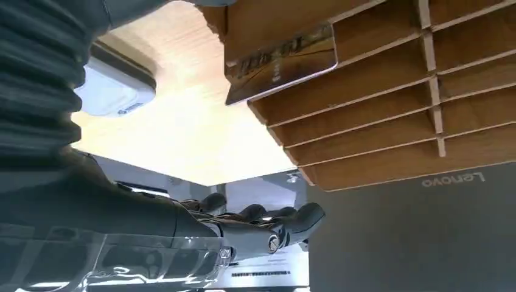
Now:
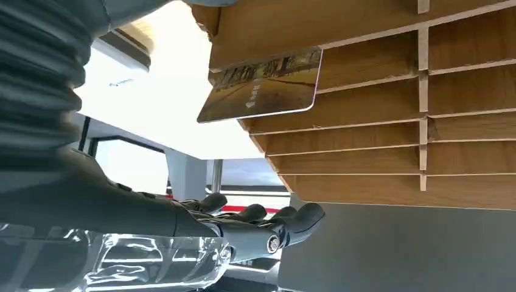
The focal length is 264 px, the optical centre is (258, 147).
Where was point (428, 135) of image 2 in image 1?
[439, 95]
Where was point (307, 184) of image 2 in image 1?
[327, 172]
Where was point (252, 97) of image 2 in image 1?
[275, 73]
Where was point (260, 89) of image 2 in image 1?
[281, 65]
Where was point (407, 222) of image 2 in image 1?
[427, 203]
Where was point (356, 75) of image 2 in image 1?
[364, 45]
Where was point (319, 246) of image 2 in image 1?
[345, 243]
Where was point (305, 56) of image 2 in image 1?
[317, 32]
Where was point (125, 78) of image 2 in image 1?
[133, 102]
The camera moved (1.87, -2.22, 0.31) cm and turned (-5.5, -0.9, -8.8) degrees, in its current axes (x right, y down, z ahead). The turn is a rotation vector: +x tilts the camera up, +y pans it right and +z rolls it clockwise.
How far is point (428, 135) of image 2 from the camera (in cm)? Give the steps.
In image 1: (439, 95)
Lens distortion: small
Corrected for the turn = (439, 95) rotated by (5.5, 0.9, 8.8) degrees = (457, 97)
Disparity in y = 97 - 135 = -38 px
Pixels from centre = 97 - 147 = -50 px
Depth = (focal length * move down - pixels from centre * move ahead) / disparity = (264 * (-2.22) - (-50) * 0.31) / (-38) = (-586.08 - (-15.5)) / (-38) = -570.58 / (-38) = 15.0 cm
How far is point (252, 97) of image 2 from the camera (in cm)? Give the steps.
In image 1: (275, 73)
Lens distortion: small
Corrected for the turn = (275, 73) rotated by (5.5, 0.9, 8.8) degrees = (293, 49)
Disparity in y = 49 - 97 = -48 px
Pixels from centre = 49 - 147 = -98 px
Depth = (focal length * move down - pixels from centre * move ahead) / disparity = (264 * (-2.22) - (-98) * 0.31) / (-48) = (-586.08 - (-30.38)) / (-48) = -555.7 / (-48) = 11.6 cm
